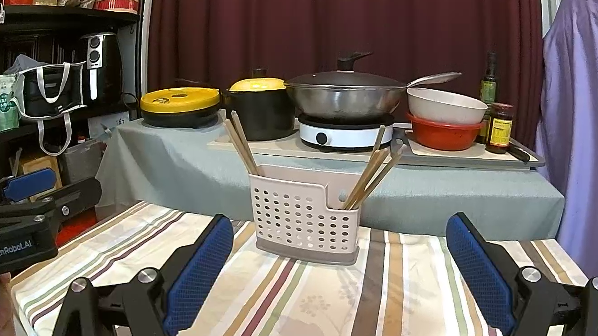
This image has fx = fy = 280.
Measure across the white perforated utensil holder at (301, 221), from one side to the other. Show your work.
Real size ~ 15.8 cm
Edge pixels: (299, 259), (308, 169)
Size in pixels = sqrt((308 - 299)**2 + (259 - 169)**2) = 90 px
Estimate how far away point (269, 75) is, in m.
1.132
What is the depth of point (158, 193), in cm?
71.8
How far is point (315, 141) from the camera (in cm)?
66.5
